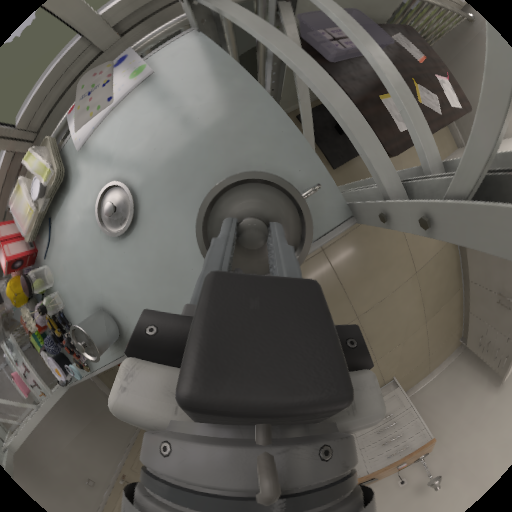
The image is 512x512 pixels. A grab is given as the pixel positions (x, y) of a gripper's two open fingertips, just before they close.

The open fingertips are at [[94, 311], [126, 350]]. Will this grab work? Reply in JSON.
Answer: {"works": false, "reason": "misses"}

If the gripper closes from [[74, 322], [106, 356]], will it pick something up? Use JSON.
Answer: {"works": true}

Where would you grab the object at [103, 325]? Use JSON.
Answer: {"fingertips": [[75, 321], [103, 358]]}

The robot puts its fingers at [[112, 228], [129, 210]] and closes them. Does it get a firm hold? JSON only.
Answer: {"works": false, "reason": "misses"}

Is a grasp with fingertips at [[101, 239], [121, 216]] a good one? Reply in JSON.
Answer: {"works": false, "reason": "slips"}

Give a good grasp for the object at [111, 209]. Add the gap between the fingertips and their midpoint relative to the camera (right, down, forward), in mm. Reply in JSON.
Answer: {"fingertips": [[114, 195], [114, 222]], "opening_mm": 45, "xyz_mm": [-234, -78, 264]}

